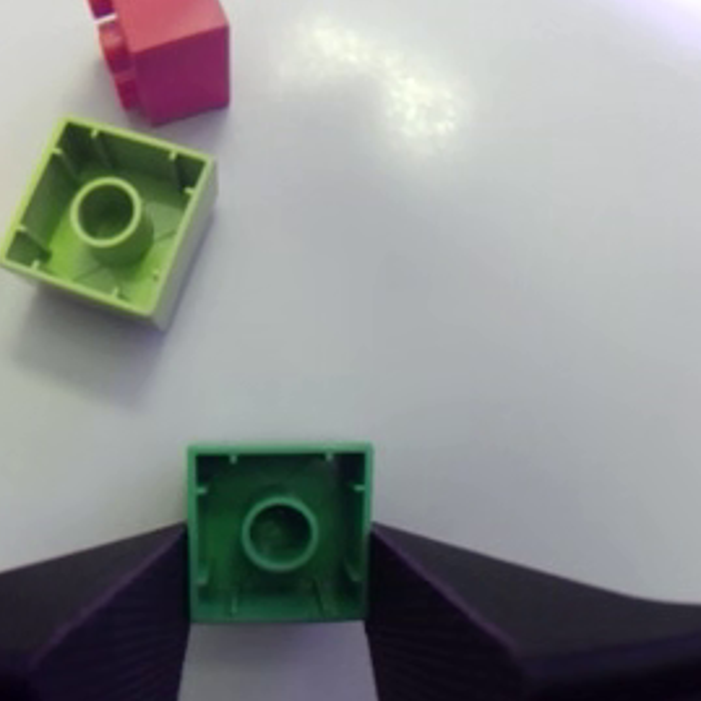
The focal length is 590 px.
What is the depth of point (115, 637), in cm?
6.2
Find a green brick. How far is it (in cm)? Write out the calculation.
Location: (277, 493)
Edge pixels: (280, 446), (280, 621)
Apparent span = 621 − 446 = 175 px
Physical span ≈ 3.2 cm
Depth = focal length × physical span ÷ apparent span = 590 × 3.2 ÷ 175 = 10.8 cm
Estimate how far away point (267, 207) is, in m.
0.124
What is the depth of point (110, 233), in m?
0.115
